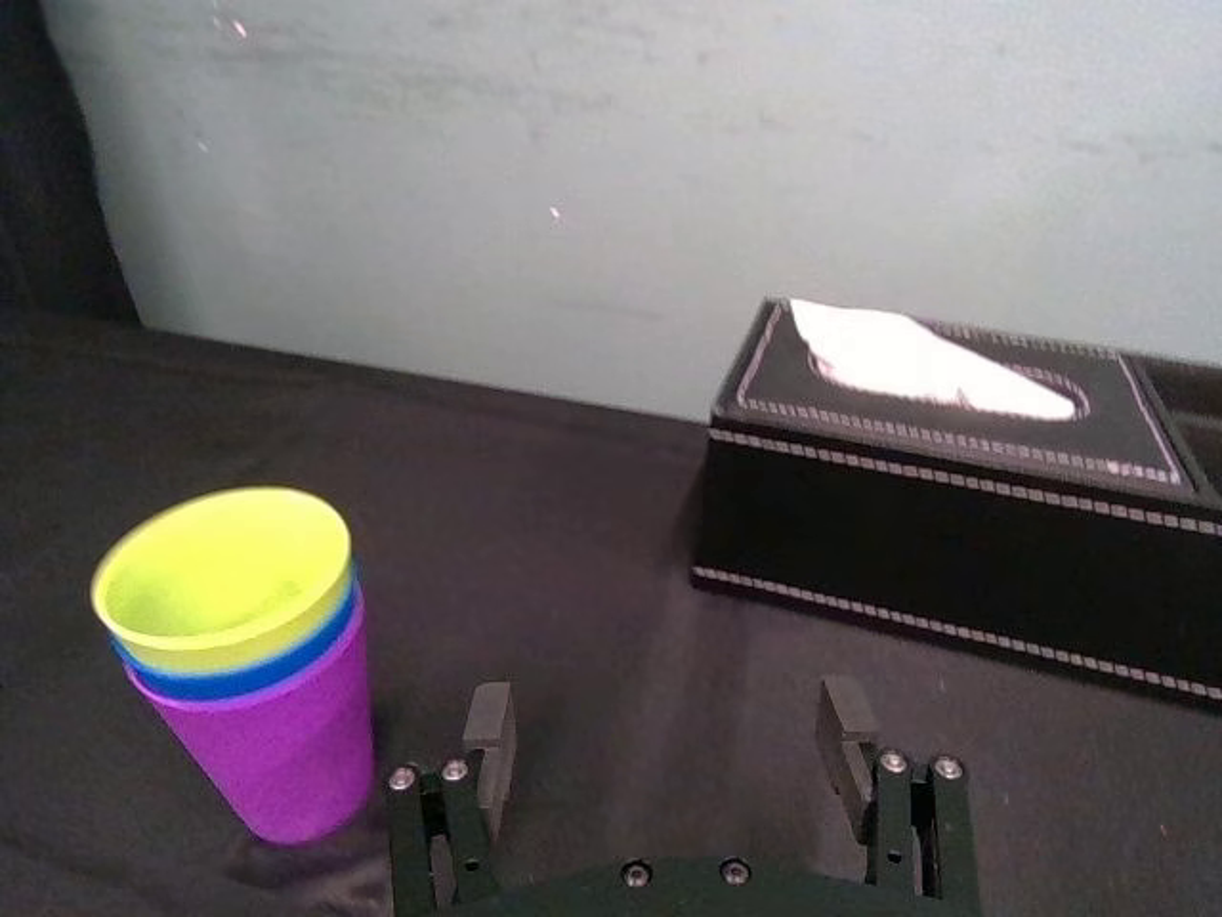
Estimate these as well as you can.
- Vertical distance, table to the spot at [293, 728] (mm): 65
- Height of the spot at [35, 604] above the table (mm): 0
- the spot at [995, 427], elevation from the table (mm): 95
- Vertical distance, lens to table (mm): 242
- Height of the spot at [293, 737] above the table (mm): 61
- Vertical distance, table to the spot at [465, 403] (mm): 0
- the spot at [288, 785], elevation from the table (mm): 38
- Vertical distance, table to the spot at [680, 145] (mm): 110
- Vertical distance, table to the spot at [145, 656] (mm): 96
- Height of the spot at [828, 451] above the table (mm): 87
